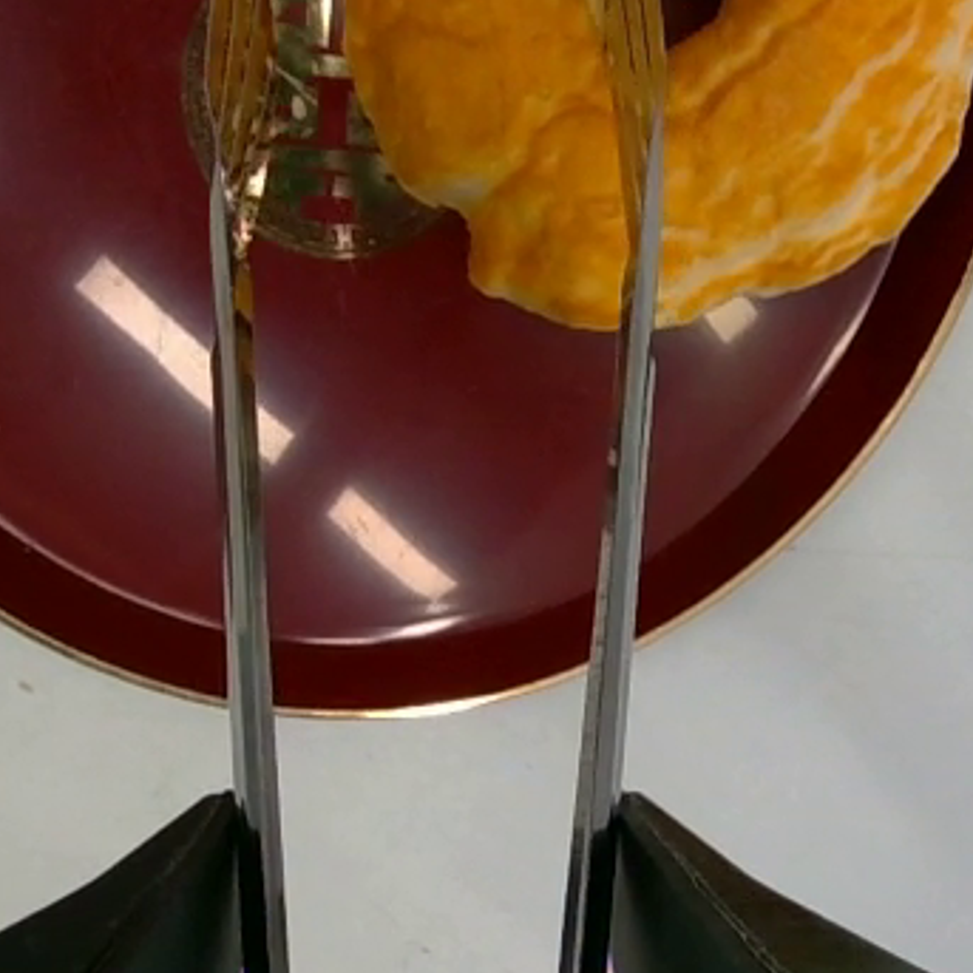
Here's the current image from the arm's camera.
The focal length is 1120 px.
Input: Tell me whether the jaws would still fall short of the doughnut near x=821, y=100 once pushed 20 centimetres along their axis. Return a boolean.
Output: false
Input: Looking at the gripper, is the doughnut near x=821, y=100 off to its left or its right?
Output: right
